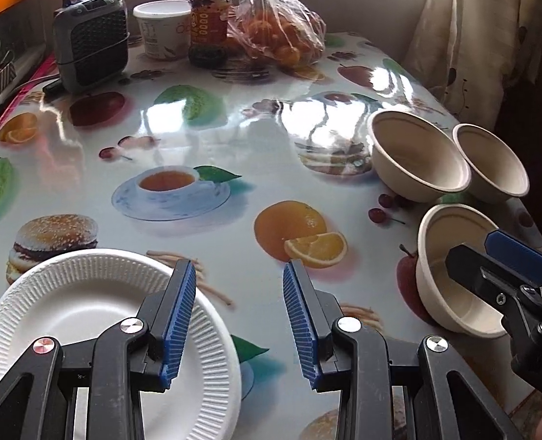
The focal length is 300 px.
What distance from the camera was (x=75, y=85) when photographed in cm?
31.9

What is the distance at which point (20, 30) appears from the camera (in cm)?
39.9

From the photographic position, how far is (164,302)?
9.0cm

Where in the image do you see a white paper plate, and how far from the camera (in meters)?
(83, 333), 0.169 meters

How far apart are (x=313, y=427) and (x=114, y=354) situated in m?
0.162

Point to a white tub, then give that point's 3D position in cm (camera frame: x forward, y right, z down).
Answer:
(164, 27), at (37.7, -16.1, -30.1)

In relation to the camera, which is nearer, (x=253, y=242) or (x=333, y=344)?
(x=333, y=344)

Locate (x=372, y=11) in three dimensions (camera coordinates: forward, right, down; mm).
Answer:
(617, 285, -531)

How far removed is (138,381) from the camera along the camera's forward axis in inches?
2.54

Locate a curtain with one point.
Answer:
[483,10]

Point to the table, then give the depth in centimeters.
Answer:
(240, 137), 32.4 centimeters

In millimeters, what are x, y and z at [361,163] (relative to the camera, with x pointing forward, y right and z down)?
(330, 105, -63)

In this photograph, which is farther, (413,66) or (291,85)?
(413,66)

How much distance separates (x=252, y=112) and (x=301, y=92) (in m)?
0.101

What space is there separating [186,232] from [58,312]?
123 mm

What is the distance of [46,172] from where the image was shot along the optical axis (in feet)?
0.825

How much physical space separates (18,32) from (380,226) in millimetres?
807

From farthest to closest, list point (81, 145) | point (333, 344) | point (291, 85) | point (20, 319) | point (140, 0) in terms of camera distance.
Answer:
1. point (140, 0)
2. point (291, 85)
3. point (81, 145)
4. point (20, 319)
5. point (333, 344)

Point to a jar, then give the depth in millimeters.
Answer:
[210, 22], 362 millimeters

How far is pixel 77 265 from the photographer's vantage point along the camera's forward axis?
17.9 centimetres

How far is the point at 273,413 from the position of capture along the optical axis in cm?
16.9

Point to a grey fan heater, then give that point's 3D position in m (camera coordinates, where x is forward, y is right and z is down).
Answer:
(90, 41), at (0.290, -0.233, -0.232)

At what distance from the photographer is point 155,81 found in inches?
14.98
